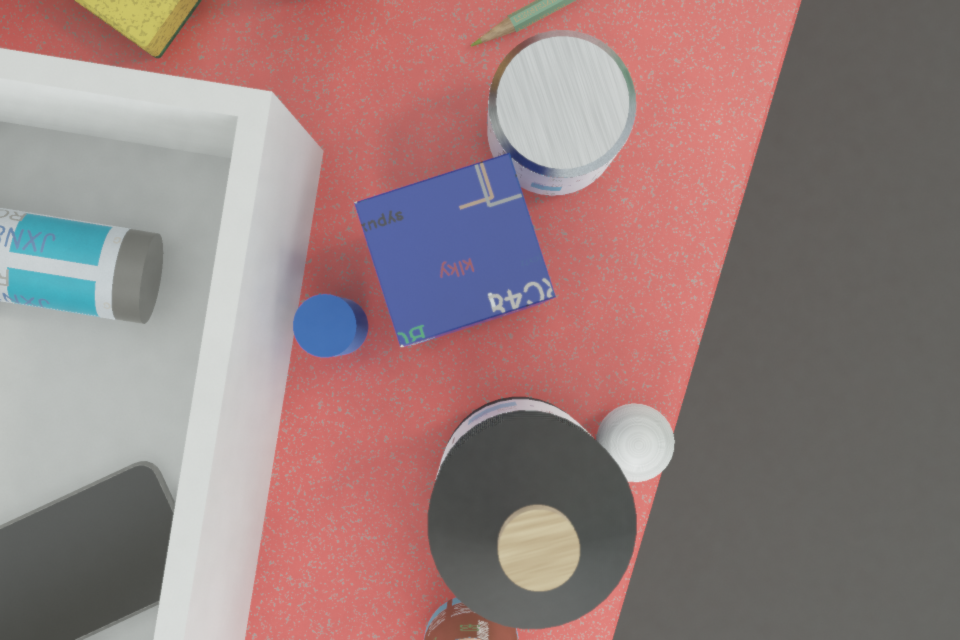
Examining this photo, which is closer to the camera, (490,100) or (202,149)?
(490,100)

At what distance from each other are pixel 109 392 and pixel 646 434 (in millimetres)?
302

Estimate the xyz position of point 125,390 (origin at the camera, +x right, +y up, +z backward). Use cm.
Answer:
(-20.0, -4.0, -88.9)

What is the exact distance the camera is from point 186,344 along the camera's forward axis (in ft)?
2.916

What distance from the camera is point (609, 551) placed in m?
0.635

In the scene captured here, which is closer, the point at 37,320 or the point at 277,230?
the point at 277,230

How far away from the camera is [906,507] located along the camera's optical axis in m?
1.525

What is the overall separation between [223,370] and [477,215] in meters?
0.132

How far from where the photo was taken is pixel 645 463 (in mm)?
851

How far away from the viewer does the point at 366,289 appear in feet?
2.927

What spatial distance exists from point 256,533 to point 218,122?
259mm

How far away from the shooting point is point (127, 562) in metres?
0.880

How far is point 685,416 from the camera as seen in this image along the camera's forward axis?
1.526m

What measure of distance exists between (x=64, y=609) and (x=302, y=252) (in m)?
0.240

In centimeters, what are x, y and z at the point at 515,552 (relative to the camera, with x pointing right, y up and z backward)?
(1.3, -8.6, -58.0)

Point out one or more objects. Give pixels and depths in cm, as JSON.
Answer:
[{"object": "cylinder", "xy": [330, 326], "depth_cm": 80.5}, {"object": "bottle", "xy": [529, 516], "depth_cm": 58.0}]

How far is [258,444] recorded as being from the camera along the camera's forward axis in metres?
0.814

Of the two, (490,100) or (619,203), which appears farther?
(619,203)
